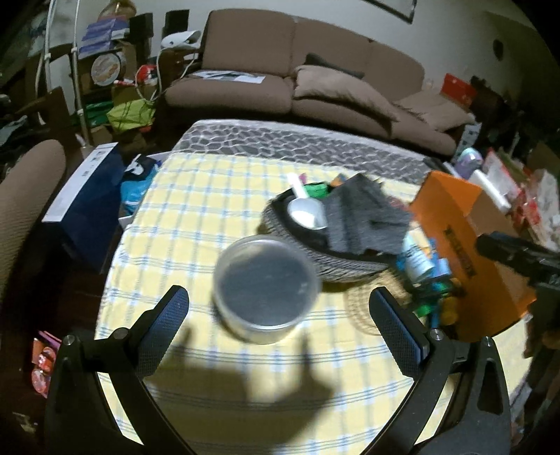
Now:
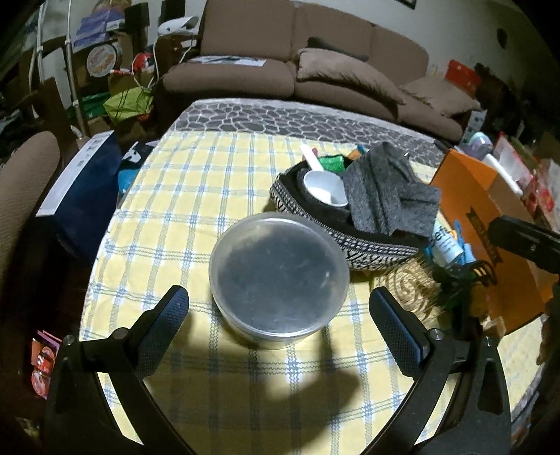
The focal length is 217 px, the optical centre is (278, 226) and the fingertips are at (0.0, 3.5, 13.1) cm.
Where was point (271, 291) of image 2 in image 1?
[262, 295]
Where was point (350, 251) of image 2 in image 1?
[324, 266]
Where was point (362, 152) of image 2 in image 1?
[343, 180]
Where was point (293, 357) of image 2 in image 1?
[278, 351]
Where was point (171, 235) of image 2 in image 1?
[178, 249]
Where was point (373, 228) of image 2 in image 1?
[346, 248]
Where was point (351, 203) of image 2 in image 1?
[328, 226]
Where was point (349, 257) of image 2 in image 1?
[323, 271]
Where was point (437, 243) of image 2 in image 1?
[408, 260]
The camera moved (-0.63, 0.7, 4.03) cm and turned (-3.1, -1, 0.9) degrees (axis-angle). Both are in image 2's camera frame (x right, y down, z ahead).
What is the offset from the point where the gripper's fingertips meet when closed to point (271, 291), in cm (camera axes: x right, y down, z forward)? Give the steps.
In image 1: (262, 295)
Lens distortion: small
Without the rotation = (262, 295) rotated by (3.1, 1, -0.9) degrees = (267, 282)
Parallax in y = 282 - 291 = -9 px, too small to triangulate
Estimated depth ≈ 11.8 cm
Right of the camera ≈ -0.4 cm
Down from the camera ≈ 3.7 cm
From the fingertips = (right, down, depth) - fingertips = (-0.4, 3.7, 11.8) - (0.0, 3.5, 13.1) = (-0.4, 0.2, -1.3) cm
Is that point where the fingertips would close? yes
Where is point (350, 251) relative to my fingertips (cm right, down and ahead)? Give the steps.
In image 1: (324, 266)
Lens distortion: small
Without the rotation = (324, 266) rotated by (3.1, 1, -0.9) degrees = (328, 253)
Parallax in x = 328 - 350 = -22 px
Pixels from centre = 328 - 278 = 50 px
Depth = (focal length * move right - pixels from centre * move ahead) / parallax = (217 * (-0.63) - 50 * 4.03) / (-22) = (-136.71 - 201.5) / (-22) = -338.21 / (-22) = 15.4 cm
Right of the camera ≈ 5.3 cm
Down from the camera ≈ 1.9 cm
From the fingertips = (right, down, depth) - fingertips = (5.3, 1.9, 15.4) - (0.0, 3.5, 13.1) = (5.3, -1.6, 2.3) cm
Is that point where the fingertips would close? no
